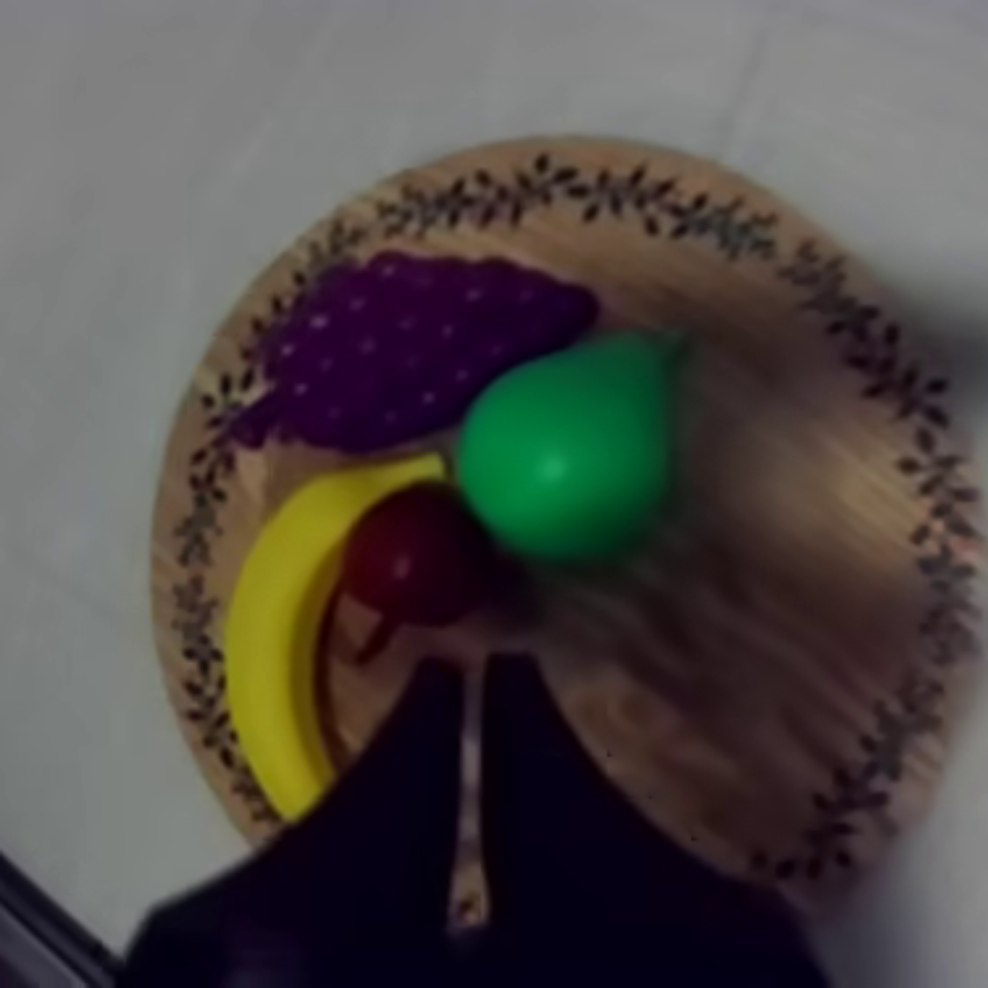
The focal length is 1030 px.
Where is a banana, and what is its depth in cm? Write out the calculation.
Pixel: (282, 597)
Opposite edges: (252, 767), (362, 466)
Span in the image = sqrt((362 - 252)**2 + (767 - 466)**2) = 320 px
Actual span ~ 11.7 cm
Depth = focal length * actual span / span in the image = 1030 * 11.7 / 320 = 37.7 cm
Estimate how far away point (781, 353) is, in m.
0.33
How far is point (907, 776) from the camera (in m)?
0.31
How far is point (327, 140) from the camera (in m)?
0.39
